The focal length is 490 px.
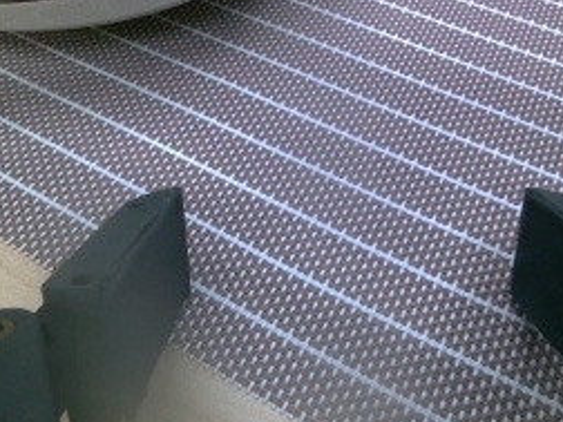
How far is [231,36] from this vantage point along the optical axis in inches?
5.60

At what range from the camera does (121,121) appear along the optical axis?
130mm

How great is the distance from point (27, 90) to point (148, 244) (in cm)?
8.7

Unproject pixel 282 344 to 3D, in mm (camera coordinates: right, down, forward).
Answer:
(0, 27, 101)

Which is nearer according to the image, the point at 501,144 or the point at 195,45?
the point at 501,144

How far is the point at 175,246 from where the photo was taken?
0.287 feet

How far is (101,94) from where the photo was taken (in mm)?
134

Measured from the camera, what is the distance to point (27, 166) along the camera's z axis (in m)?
0.125

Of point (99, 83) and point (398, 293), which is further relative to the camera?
point (99, 83)

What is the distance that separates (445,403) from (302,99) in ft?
0.266

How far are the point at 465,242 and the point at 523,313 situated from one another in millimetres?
19

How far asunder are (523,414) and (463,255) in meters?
0.033

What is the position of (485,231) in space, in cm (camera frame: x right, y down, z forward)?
(4.7, 0.5, 11.0)

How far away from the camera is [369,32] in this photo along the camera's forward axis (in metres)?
0.140

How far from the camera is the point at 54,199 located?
12.0 centimetres

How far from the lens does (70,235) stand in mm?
115

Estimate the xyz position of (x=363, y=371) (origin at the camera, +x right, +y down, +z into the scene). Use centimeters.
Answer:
(1.6, 3.2, 9.8)

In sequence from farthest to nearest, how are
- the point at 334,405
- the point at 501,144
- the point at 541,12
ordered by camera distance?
the point at 541,12, the point at 501,144, the point at 334,405

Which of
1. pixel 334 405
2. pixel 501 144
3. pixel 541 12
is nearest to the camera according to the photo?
pixel 334 405

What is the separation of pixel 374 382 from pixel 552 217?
0.046 m

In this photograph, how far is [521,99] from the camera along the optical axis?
0.126m

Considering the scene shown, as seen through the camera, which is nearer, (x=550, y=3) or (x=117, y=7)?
(x=117, y=7)
